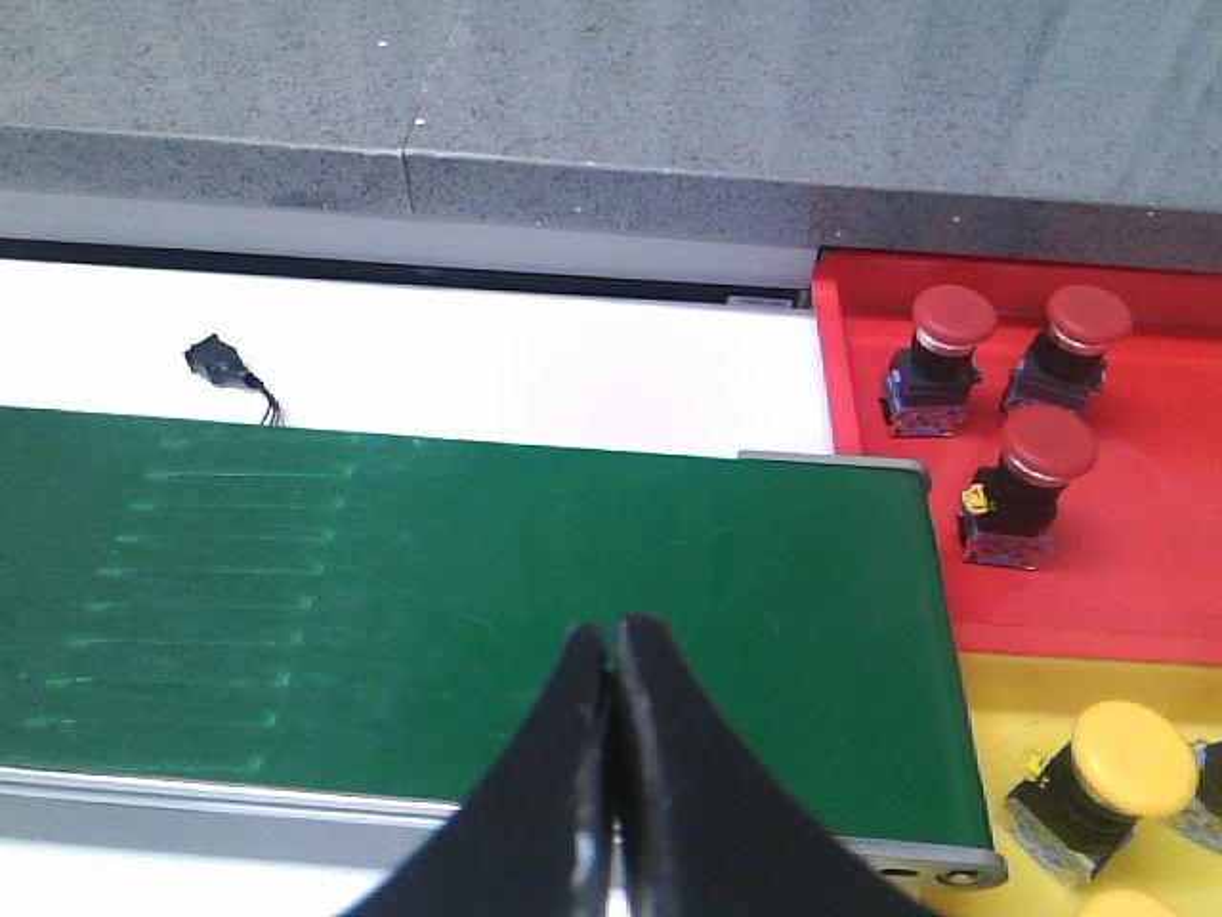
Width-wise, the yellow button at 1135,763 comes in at 3.8 cm.
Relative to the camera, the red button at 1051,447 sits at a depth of 38.7 cm.
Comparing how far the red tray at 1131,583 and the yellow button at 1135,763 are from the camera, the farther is the red tray.
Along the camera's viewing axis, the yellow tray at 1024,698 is 38.6 cm out.
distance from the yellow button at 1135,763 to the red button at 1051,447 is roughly 13.2 cm
